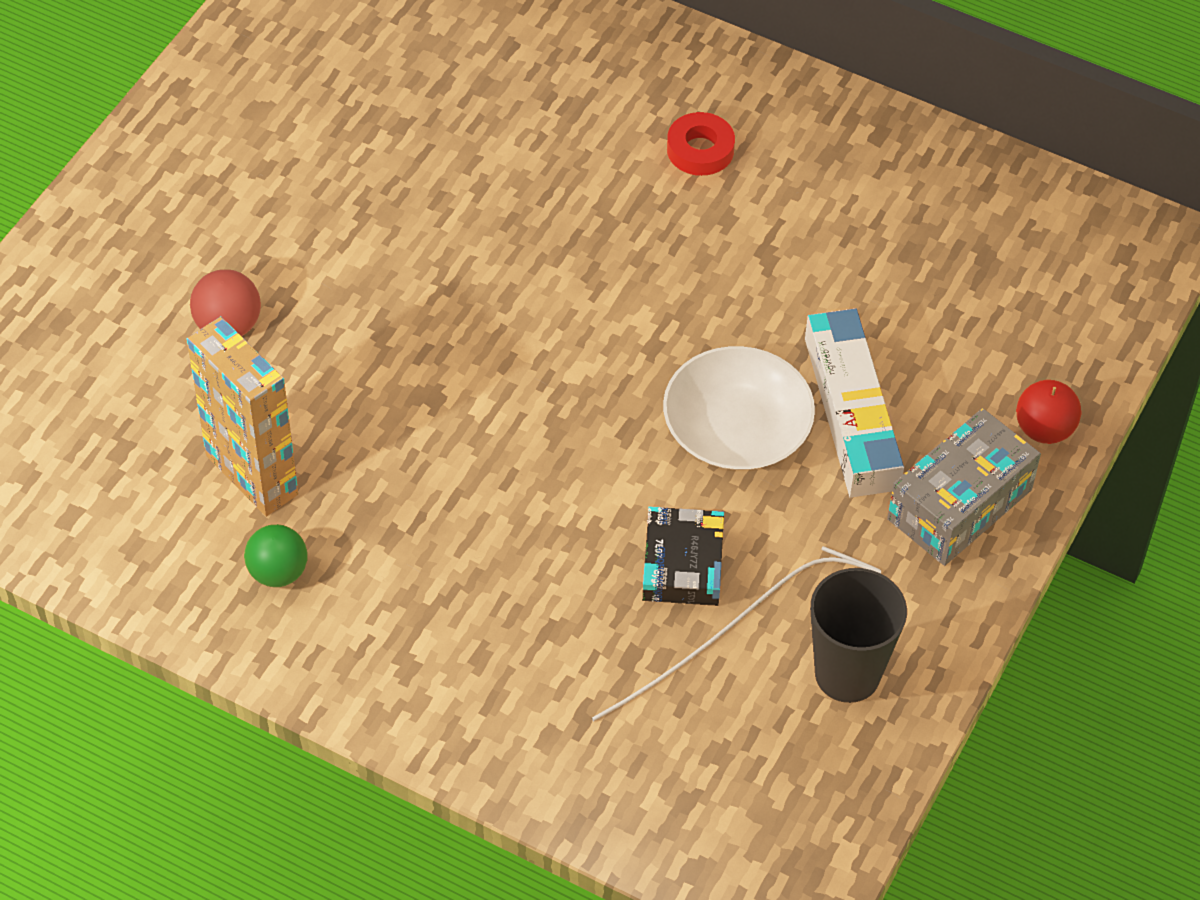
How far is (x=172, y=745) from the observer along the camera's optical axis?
3271 millimetres

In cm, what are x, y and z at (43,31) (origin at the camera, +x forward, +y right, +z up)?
(389.1, -74.8, 56.2)

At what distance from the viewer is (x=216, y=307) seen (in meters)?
2.73

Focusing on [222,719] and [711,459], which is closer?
[711,459]

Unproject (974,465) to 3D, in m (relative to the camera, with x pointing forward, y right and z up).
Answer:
(2.635, 0.341, -0.014)

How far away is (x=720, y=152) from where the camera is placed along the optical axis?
2.90 meters

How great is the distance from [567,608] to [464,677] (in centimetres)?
11.6

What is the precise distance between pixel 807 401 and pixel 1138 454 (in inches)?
25.85

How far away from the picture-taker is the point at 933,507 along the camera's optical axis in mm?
2607

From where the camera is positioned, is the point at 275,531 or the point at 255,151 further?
the point at 255,151

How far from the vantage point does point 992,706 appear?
130.61 inches

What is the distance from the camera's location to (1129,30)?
12.877 ft

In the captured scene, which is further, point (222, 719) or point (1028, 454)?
point (222, 719)

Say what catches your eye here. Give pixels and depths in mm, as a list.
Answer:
- bowl (738, 407): 2738 mm

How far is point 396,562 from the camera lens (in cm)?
263.7

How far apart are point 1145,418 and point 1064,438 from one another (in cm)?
50.1

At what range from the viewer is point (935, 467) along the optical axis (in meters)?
2.63

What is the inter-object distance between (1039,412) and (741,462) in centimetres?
28.0
